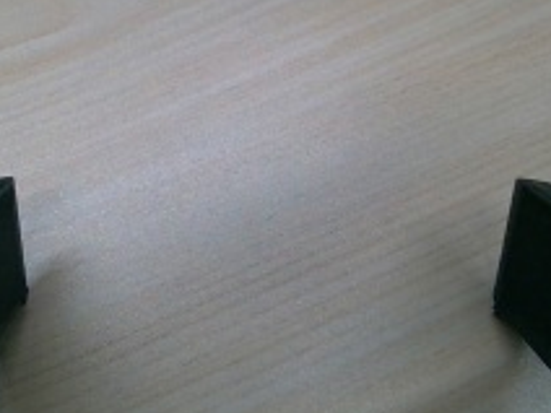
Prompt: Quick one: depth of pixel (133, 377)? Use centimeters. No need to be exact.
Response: 9 centimeters

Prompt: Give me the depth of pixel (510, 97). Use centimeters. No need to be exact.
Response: 13 centimeters

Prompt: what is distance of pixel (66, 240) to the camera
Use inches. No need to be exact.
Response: 4 inches

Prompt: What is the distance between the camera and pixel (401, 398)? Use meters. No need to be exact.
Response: 0.10 meters

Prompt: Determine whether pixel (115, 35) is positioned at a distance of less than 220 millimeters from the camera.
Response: Yes

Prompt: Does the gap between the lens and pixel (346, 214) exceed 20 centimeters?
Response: No

